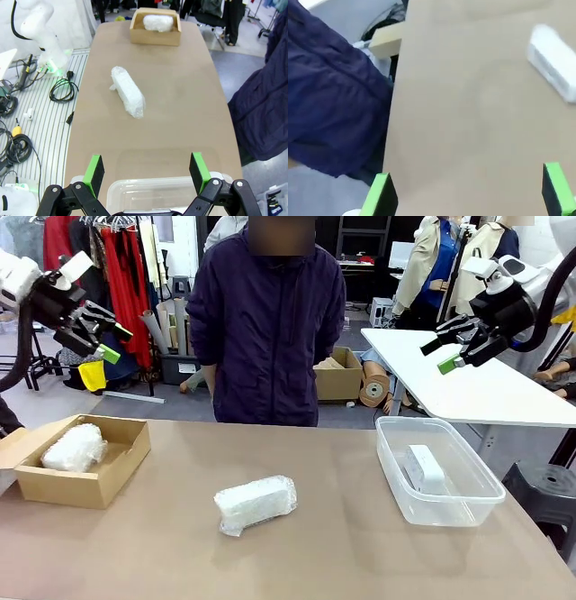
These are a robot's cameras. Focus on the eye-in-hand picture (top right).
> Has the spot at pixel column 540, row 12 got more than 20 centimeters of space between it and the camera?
yep
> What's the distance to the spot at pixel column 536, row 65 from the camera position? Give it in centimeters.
Depth: 54 centimeters.
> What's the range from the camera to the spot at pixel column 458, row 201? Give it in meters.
About 0.49 meters.
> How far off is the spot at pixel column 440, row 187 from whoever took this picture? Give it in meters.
Depth: 0.52 meters.
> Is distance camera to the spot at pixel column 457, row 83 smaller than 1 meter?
yep
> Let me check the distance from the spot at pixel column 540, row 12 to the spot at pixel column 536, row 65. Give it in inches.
Around 7 inches.
